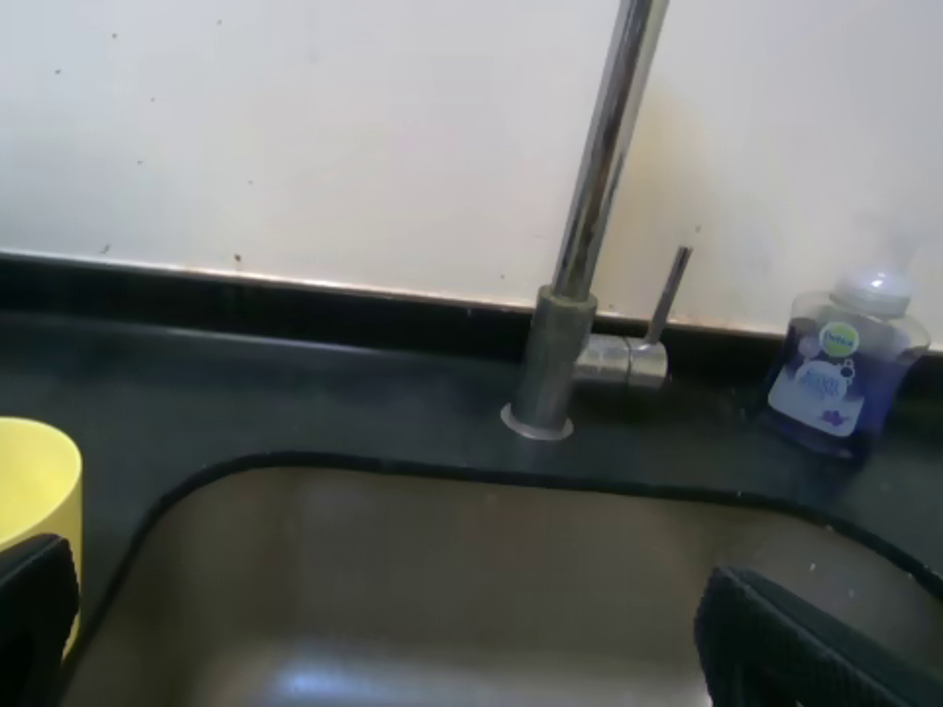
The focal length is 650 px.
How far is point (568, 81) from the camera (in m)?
0.44
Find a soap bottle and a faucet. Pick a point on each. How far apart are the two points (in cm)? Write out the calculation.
Soap bottle: pixel (853, 344), depth ≈ 45.0 cm
Faucet: pixel (570, 354), depth ≈ 40.3 cm
Offset in the image plane ≈ 21.4 cm
Depth offset = 45.0 - 40.3 = 4.7 cm
Straight-line distance = √(offset in the image plane² + depth offset²) = √(21.4² + 4.7²) = 21.9 cm
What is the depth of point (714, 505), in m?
0.39
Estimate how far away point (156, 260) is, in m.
0.49
